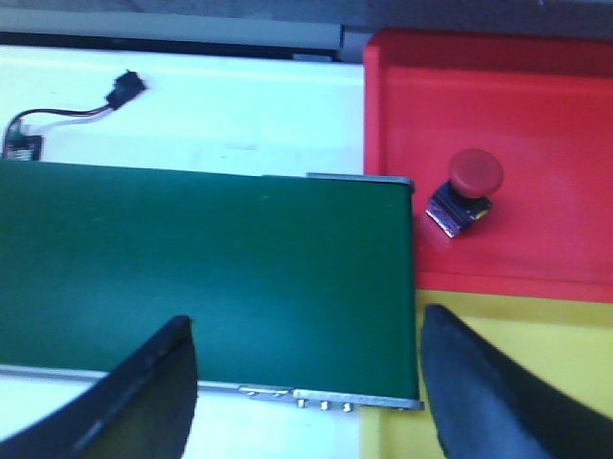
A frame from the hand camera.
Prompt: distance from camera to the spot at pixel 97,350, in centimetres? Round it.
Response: I'd estimate 30 cm.

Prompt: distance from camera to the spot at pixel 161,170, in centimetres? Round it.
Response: I'd estimate 35 cm.

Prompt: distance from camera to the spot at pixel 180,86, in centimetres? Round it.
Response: I'd estimate 48 cm.

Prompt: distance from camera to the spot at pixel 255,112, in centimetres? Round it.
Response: I'd estimate 46 cm.

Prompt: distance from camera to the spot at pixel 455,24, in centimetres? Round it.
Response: I'd estimate 41 cm.

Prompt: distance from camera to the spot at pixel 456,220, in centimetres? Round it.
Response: I'd estimate 37 cm.

